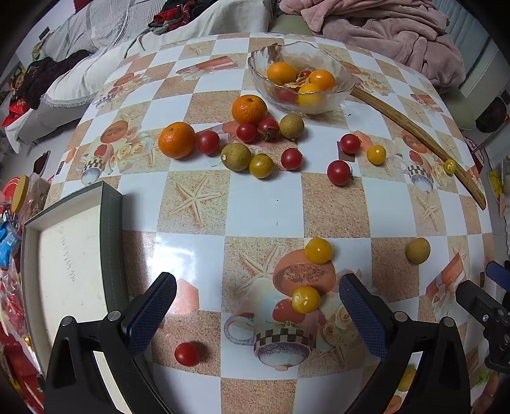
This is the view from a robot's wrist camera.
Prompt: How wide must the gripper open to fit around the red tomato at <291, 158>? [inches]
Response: 0.8 in

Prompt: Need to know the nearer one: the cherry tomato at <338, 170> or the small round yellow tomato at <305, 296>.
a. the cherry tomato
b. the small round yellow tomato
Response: b

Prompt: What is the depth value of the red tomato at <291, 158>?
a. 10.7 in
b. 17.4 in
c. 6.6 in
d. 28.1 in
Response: c

